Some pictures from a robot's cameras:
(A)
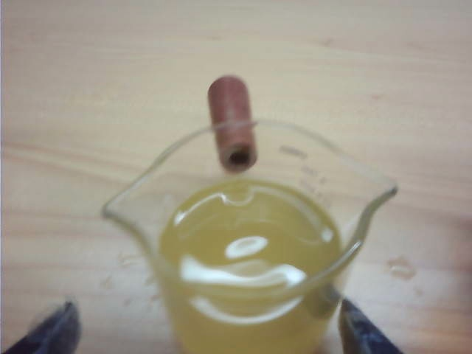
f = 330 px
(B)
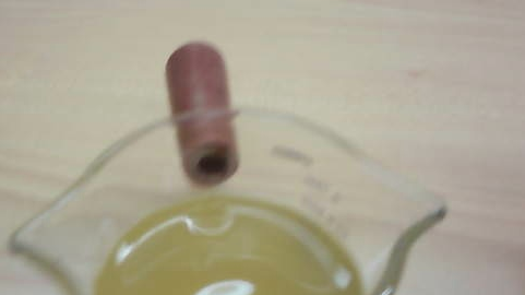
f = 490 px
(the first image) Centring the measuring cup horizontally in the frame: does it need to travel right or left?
left
